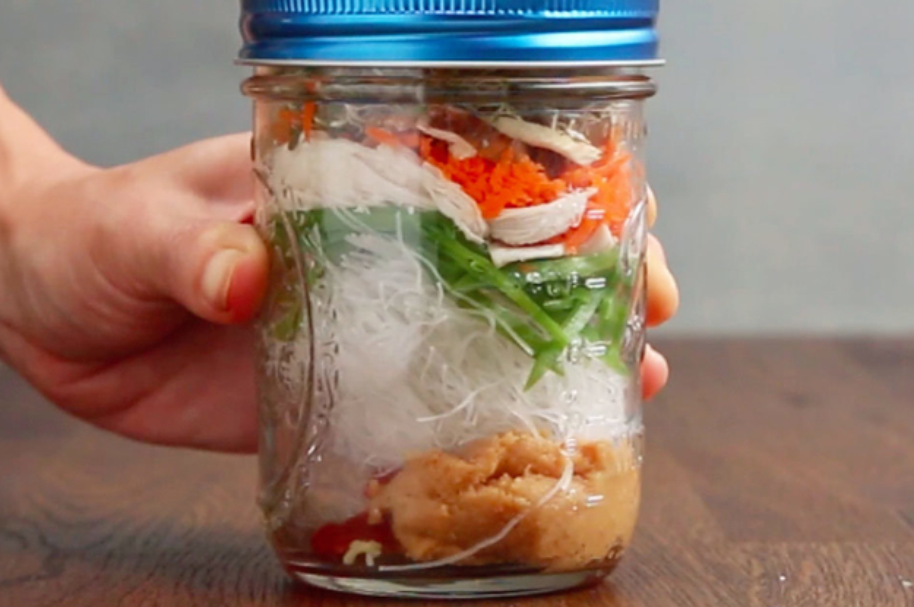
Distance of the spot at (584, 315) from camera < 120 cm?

Yes.

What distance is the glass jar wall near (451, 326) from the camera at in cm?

Around 48.5 cm.

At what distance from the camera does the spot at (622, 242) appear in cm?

Around 50.7 cm.

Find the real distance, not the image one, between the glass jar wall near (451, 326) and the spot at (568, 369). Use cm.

Around 2.8 cm.

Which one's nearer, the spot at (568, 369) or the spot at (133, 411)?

The spot at (568, 369).

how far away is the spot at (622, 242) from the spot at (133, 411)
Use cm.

Around 20.9 cm.

